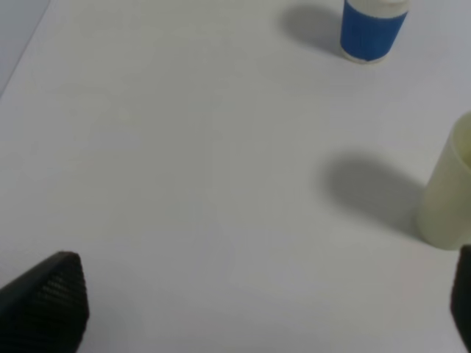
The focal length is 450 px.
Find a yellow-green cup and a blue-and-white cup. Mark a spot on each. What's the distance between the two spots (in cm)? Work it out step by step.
Yellow-green cup: at (447, 198), depth ≈ 30.6 cm
Blue-and-white cup: at (372, 34), depth ≈ 44.7 cm
Offset in the image plane ≈ 15.6 cm
Depth offset = 44.7 - 30.6 = 14.1 cm
Straight-line distance = √(offset in the image plane² + depth offset²) = √(15.6² + 14.1²) = 21.0 cm
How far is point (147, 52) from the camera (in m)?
0.51
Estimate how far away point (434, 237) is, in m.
0.34
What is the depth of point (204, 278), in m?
0.34
